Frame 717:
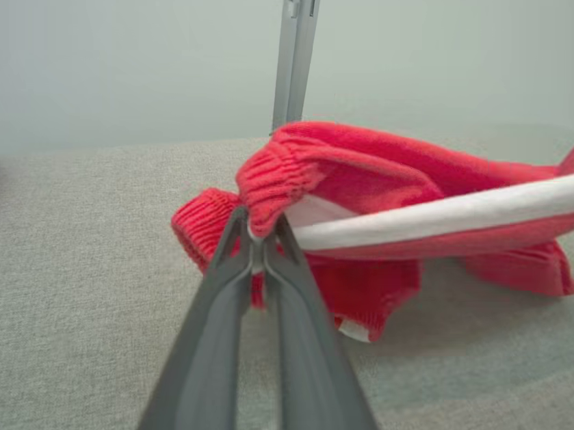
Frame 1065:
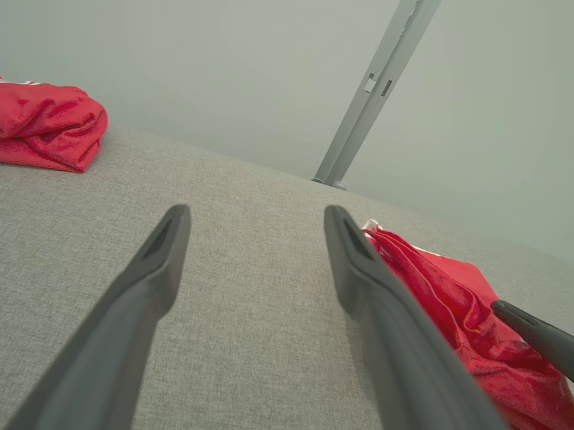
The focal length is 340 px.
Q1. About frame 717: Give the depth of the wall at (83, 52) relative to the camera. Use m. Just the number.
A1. 0.482

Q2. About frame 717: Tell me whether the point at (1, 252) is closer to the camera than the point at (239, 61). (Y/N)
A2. Y

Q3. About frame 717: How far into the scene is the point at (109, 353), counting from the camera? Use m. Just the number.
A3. 0.171

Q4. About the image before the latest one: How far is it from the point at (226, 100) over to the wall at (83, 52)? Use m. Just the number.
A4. 0.252

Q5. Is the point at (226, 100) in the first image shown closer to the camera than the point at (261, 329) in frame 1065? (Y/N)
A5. N

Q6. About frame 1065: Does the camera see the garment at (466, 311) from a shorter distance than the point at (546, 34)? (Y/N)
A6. Y

